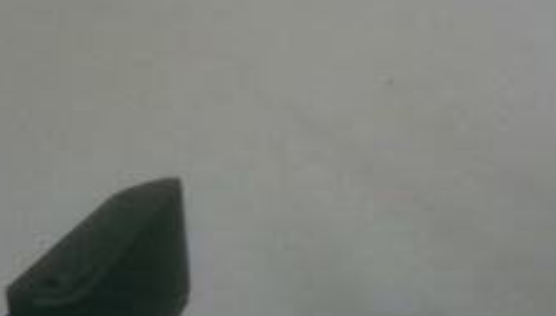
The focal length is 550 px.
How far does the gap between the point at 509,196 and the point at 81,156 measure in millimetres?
143

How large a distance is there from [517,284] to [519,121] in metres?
0.057

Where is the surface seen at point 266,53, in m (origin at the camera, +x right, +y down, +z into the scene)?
(-0.004, -0.039, 0.209)

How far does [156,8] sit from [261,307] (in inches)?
5.54

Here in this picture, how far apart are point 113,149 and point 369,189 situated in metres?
0.089

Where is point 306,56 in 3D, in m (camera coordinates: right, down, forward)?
(0.011, -0.038, 0.205)

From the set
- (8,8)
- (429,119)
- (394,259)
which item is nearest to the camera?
(394,259)

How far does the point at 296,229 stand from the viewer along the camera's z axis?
164 mm

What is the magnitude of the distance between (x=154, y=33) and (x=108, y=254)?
167 mm

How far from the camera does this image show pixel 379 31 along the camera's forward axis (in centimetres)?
20.6

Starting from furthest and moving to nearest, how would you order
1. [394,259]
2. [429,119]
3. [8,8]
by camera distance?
[8,8], [429,119], [394,259]

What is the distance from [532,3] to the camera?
201 mm

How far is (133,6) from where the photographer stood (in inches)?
9.44

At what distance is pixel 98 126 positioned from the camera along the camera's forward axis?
20.2 cm

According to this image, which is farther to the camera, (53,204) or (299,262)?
(53,204)

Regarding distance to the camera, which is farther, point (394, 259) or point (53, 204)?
point (53, 204)

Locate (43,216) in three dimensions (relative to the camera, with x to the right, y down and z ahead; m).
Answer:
(-0.074, 0.019, 0.184)

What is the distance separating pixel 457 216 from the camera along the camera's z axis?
0.157m

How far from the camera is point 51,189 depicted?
18.9 centimetres

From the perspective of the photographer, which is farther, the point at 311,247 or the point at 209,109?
the point at 209,109

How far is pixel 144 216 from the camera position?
0.276 ft

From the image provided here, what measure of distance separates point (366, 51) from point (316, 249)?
0.268ft

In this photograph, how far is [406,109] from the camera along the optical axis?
0.183m
